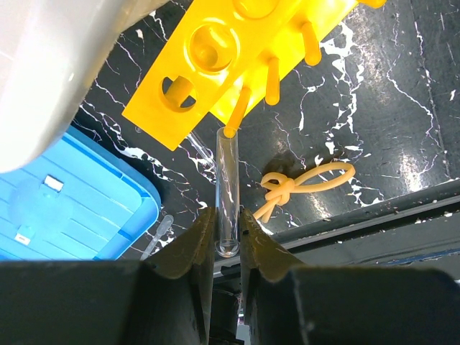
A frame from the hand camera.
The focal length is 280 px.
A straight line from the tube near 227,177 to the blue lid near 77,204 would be 0.285 metres long.
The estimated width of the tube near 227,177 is 0.012 metres.
